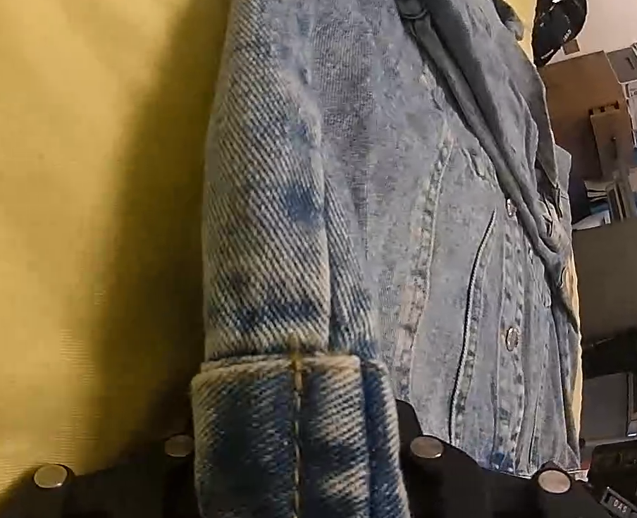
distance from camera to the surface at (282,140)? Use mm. 98
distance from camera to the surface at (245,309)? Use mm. 87
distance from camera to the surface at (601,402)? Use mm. 1371
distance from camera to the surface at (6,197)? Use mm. 92
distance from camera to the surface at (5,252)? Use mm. 91
